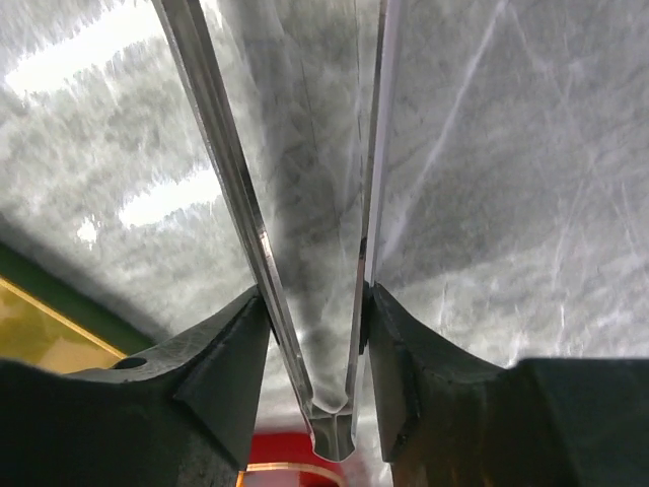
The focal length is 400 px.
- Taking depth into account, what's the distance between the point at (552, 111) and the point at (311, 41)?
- About 6.8 centimetres
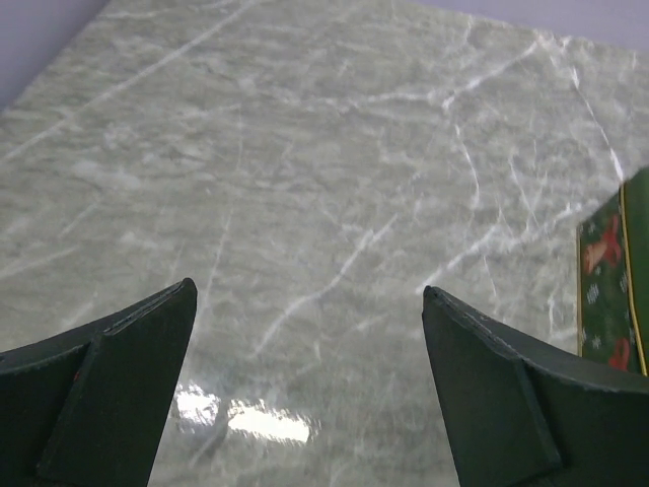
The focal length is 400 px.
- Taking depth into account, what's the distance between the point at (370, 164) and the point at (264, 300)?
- About 12.9 centimetres
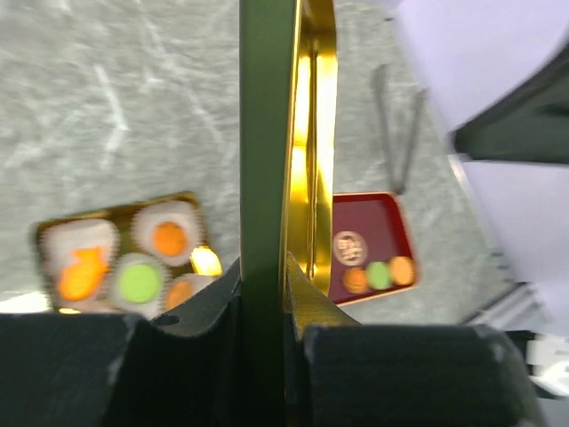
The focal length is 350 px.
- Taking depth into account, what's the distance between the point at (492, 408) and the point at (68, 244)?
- About 42.9 centimetres
